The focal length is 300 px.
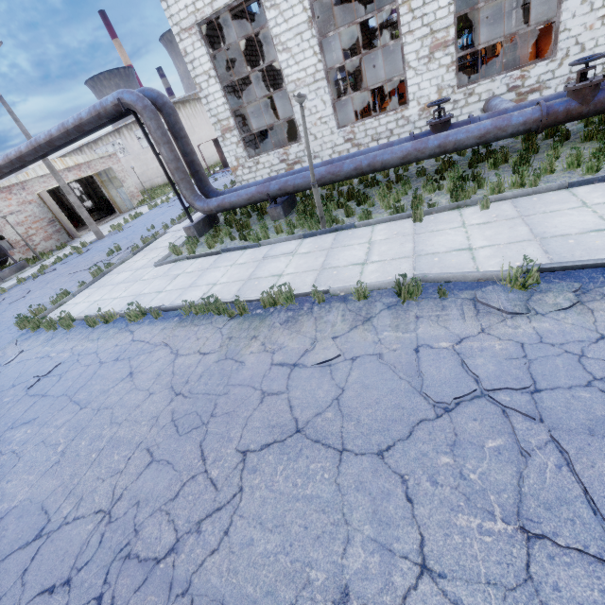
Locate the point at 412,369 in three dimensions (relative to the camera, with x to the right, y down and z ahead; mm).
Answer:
(1382, 836, 3795)

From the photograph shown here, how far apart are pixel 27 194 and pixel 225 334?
27.0 metres

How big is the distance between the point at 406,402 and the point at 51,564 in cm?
423

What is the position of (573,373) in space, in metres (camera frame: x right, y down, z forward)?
(2.81, 0.74, 3.14)

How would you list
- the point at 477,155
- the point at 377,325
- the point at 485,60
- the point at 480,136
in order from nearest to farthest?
the point at 377,325, the point at 480,136, the point at 477,155, the point at 485,60

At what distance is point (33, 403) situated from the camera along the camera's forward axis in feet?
19.9

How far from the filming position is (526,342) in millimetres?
3619

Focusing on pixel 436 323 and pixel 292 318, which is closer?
pixel 436 323

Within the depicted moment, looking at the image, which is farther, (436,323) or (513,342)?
(436,323)

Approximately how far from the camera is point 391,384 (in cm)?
374

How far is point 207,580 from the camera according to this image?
8.77ft

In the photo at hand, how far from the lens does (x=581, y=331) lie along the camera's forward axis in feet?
11.5

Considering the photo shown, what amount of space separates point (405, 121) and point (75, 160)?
27.7m

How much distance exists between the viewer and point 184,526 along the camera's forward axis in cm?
313

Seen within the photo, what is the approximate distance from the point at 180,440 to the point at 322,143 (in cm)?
1292

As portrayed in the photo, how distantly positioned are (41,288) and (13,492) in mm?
13336

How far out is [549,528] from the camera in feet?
7.32

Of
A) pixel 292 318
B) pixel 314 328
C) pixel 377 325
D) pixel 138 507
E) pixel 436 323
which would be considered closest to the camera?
pixel 138 507

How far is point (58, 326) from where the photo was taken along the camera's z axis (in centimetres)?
924

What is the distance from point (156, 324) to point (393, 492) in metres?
6.29

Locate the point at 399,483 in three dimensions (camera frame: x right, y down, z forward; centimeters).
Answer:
(90, 169, 282)

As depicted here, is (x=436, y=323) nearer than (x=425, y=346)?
No

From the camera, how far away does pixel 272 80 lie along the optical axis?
1964 cm
